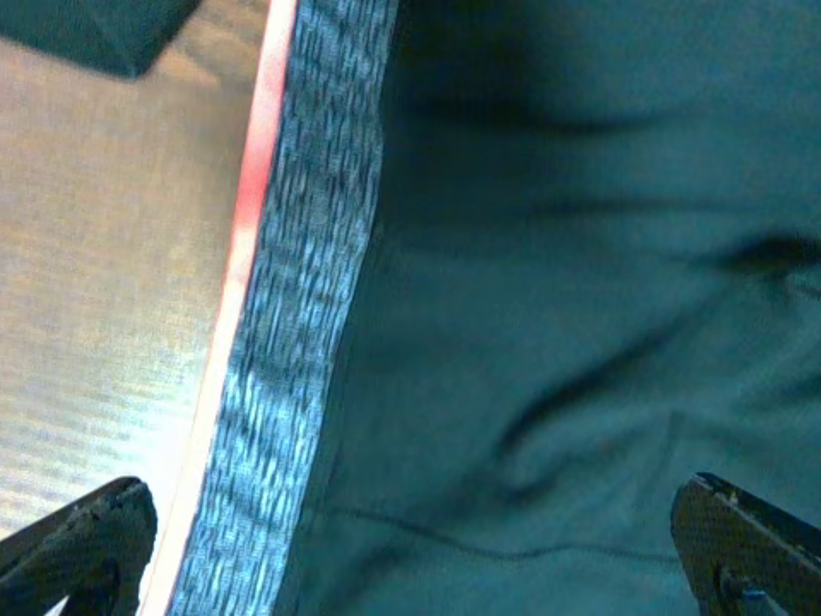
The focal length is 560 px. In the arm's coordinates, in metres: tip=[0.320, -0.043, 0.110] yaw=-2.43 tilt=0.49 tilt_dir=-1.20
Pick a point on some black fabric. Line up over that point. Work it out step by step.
Black fabric: at (657, 305)
Where the gripper would land: (359, 400)
Gap right in the picture ≈ 0.123 m
Gap up in the picture ≈ 0.037 m
Picture right, in the arm's axes = (cos(yaw), sin(yaw)) = (cos(-2.43), sin(-2.43)) = (-0.757, -0.653)
Picture up, in the arm's axes = (-sin(yaw), cos(yaw)) = (0.653, -0.757)
Move = gap right · picture right + gap up · picture up = 0.123 · (-0.757, -0.653) + 0.037 · (0.653, -0.757) = (-0.069, -0.108) m
Target = tip + move = (0.320, -0.043) + (-0.069, -0.108) = (0.251, -0.151) m
Length of the move = √((-0.069)² + (-0.108)²) = 0.128 m
Lined up before moving (within 0.02 m)? 0.128 ≥ 0.02, so no
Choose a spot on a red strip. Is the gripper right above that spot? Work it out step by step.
Red strip: at (262, 136)
Where the gripper would land: (359, 400)
Gap right in the picture ≈ -0.036 m
Gap up in the picture ≈ 0.094 m
Picture right, in the arm's axes = (cos(yaw), sin(yaw)) = (cos(-2.43), sin(-2.43)) = (-0.757, -0.653)
Picture up, in the arm's axes = (-sin(yaw), cos(yaw)) = (0.653, -0.757)
Move = gap right · picture right + gap up · picture up = -0.036 · (-0.757, -0.653) + 0.094 · (0.653, -0.757) = (0.089, -0.048) m
Target = tip + move = (0.320, -0.043) + (0.089, -0.048) = (0.409, -0.091) m
Length of the move = √(0.089² + (-0.048)²) = 0.101 m
Lined up (within 0.02 m)? 0.101 ≥ 0.02, so no
